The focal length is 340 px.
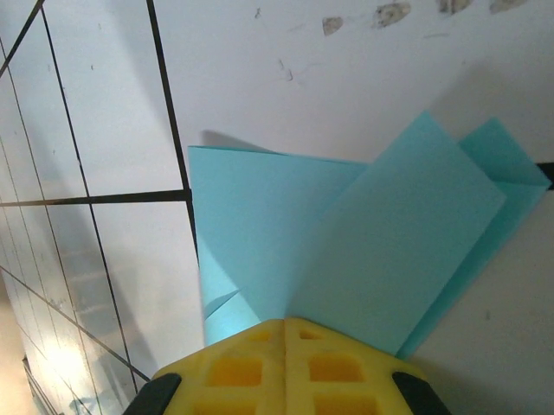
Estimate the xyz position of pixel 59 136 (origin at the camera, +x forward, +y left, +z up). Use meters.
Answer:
(0.194, 0.125, 0.043)

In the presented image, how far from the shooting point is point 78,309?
256 millimetres

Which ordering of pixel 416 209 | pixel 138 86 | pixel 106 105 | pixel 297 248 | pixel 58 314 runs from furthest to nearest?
pixel 58 314
pixel 106 105
pixel 138 86
pixel 297 248
pixel 416 209

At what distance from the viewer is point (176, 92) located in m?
0.106

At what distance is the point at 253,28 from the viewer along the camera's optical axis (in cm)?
7.9

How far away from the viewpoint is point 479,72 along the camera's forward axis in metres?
0.051

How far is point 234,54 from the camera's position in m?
0.085

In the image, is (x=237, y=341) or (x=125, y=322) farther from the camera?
(x=125, y=322)

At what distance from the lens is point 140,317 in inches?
6.69

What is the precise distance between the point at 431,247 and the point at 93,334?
10.02 inches

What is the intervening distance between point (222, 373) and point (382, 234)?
0.044m

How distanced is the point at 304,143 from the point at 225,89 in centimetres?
2.9

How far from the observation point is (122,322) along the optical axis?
0.192 meters

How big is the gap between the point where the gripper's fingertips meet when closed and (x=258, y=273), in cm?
1.9

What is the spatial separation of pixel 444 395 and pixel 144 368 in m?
0.163

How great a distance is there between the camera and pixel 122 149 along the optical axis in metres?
0.141

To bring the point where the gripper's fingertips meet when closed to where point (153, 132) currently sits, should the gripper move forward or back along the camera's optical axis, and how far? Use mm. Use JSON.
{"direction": "forward", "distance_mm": 27}

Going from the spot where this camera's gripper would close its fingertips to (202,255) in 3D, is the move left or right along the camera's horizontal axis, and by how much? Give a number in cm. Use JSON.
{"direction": "left", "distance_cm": 2.7}

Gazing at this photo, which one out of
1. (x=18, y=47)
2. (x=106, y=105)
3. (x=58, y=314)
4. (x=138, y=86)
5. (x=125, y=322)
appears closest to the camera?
(x=138, y=86)

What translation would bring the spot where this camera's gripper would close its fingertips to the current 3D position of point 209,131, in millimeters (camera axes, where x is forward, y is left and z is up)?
(5, 21, 57)

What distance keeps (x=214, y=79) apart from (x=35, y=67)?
0.166 meters

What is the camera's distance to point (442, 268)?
0.061m

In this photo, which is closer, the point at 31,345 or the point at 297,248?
the point at 297,248

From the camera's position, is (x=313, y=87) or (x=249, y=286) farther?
(x=249, y=286)

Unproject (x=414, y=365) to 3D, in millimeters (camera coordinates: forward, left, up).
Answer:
(70, -28, -32)

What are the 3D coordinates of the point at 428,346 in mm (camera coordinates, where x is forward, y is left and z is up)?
(67, -30, -27)
